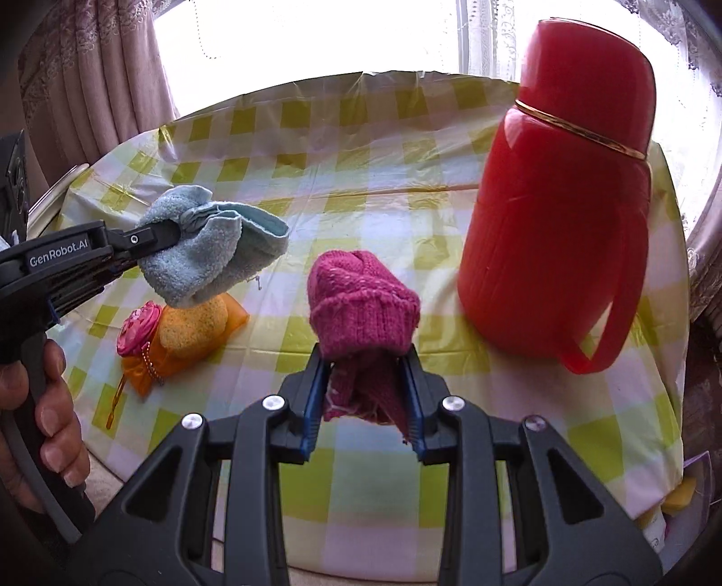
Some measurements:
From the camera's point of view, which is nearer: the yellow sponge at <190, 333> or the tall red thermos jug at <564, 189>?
The tall red thermos jug
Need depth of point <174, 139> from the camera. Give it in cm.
44.9 cm
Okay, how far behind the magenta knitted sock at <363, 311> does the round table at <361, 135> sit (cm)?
34.6 cm
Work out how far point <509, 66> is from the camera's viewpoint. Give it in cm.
37.2 cm
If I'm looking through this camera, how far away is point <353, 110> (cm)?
43.0 cm
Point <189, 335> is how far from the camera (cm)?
21.1 cm
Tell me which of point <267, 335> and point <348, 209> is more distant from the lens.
Point <348, 209>
